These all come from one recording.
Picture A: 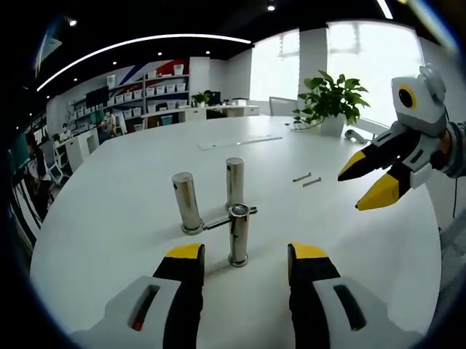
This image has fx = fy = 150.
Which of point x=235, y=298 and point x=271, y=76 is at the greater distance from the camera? Point x=271, y=76.
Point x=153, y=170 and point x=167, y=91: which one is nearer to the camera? Point x=153, y=170.
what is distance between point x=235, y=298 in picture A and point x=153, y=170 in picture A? 0.28 m.
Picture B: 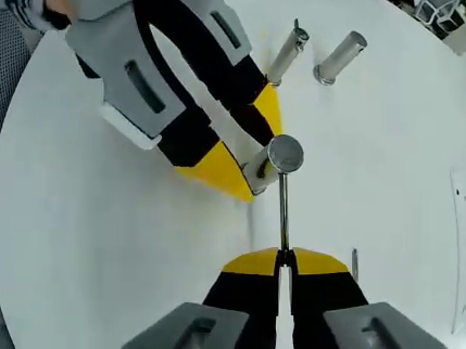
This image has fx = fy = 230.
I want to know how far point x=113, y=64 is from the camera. 0.08 m.
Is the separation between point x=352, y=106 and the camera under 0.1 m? No.
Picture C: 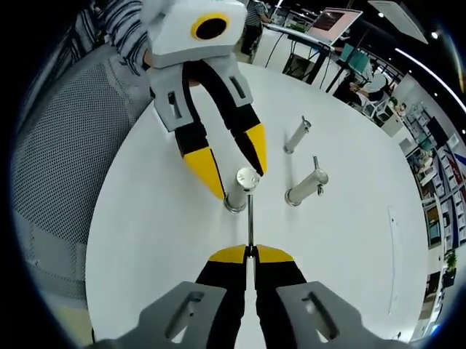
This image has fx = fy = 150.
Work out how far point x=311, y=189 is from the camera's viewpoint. 0.16 m.
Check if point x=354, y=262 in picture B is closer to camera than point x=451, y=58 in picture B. Yes.
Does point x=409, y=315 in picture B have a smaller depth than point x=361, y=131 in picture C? Yes.
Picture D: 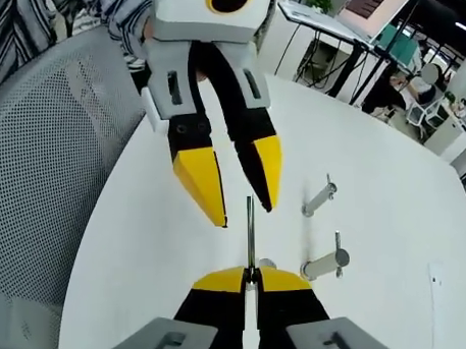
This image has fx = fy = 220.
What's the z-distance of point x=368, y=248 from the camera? 0.26 m.
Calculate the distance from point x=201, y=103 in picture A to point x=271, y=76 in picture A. 1.91 m.
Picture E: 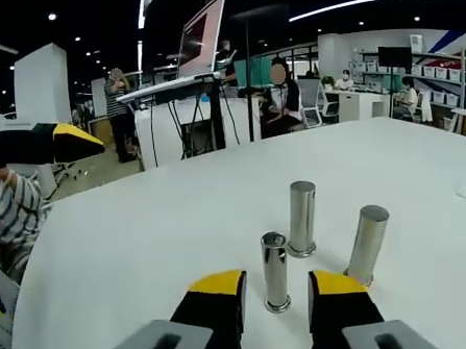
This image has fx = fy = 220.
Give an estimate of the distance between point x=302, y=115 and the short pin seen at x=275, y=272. 2.33 m.
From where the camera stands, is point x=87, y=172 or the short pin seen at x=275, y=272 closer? The short pin seen at x=275, y=272.
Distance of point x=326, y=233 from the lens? 0.20 m.
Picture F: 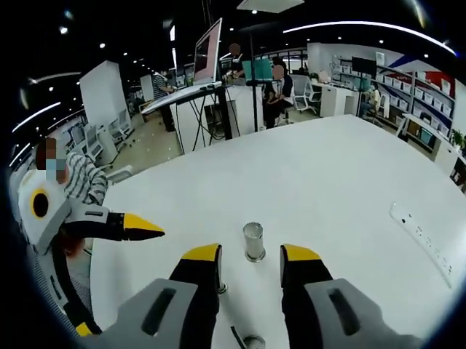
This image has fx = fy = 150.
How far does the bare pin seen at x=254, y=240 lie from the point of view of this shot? 0.14 m.
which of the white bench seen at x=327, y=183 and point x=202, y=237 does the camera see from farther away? The white bench seen at x=327, y=183.
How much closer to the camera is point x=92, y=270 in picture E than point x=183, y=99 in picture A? 4.05 m.
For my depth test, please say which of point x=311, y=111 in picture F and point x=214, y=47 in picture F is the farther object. Point x=311, y=111 in picture F.
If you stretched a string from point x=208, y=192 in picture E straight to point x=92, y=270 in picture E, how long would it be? 0.19 m.
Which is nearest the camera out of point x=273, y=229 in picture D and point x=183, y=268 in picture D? Point x=183, y=268 in picture D.
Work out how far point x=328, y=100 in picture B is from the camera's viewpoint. 0.21 m.
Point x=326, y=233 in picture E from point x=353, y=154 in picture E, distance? 0.26 m.
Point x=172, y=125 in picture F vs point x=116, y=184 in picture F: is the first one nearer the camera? No.
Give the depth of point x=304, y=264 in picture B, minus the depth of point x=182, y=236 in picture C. -0.05 m.
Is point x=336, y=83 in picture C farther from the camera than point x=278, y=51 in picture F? No.
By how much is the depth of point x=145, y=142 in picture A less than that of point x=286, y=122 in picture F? 1.72 m.
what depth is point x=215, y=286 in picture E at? 0.09 m.
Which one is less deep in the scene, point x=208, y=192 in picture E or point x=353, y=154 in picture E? Point x=208, y=192 in picture E.
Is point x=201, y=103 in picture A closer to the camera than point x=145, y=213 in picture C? No.
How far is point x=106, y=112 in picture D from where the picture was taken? 0.25 m.
